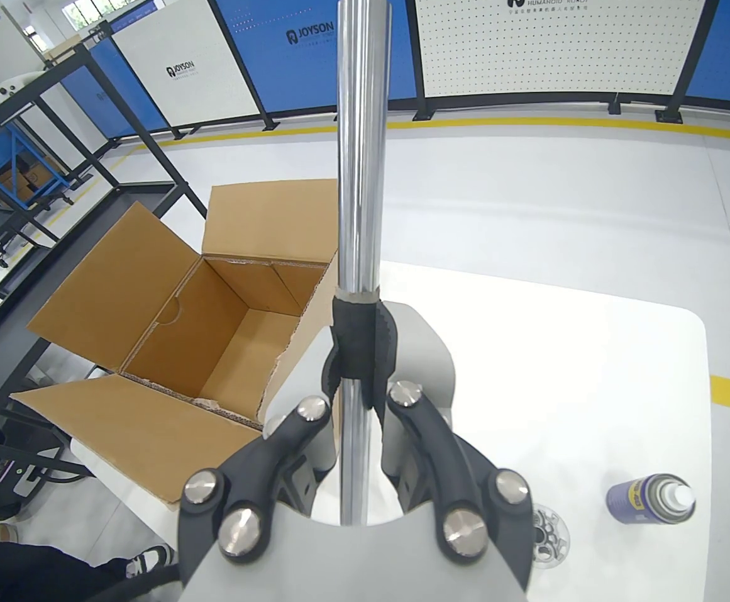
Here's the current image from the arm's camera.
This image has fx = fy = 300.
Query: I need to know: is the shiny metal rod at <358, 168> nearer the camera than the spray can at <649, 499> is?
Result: yep
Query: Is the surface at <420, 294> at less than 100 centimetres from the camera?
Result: yep
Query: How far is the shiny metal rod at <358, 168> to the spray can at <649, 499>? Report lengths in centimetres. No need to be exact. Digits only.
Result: 37
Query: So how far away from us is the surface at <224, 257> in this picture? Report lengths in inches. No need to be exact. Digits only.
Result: 19
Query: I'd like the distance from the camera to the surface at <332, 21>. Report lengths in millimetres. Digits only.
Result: 1981
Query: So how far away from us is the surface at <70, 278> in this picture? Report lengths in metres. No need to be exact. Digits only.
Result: 0.36
